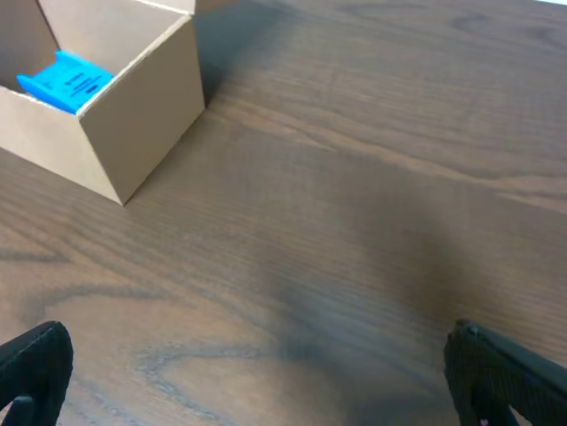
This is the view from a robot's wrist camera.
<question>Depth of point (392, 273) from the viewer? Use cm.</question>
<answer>~29.3 centimeters</answer>
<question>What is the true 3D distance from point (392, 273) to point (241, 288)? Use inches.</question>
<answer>~4.5 inches</answer>
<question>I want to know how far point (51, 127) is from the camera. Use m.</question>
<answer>~0.253 meters</answer>
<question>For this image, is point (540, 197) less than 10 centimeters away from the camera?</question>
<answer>no</answer>
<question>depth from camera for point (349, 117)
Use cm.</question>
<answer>~38.4 centimeters</answer>
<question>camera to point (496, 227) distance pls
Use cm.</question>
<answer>~32.0 centimeters</answer>
